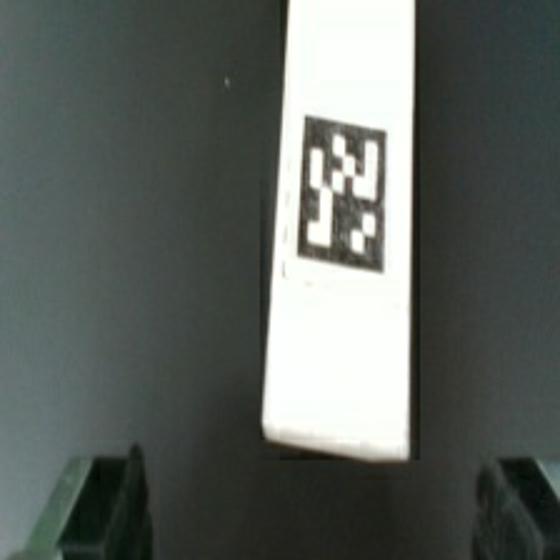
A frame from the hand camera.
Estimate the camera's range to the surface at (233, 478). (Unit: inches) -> roughly 4.4 inches
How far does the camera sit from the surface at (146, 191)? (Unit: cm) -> roughly 12.2 centimetres
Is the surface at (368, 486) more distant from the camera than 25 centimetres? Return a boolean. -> false
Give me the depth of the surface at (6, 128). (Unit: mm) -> roughly 124 millimetres
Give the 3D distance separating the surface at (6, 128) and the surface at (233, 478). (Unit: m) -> roughly 0.094 metres
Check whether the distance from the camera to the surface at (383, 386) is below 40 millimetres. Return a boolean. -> false
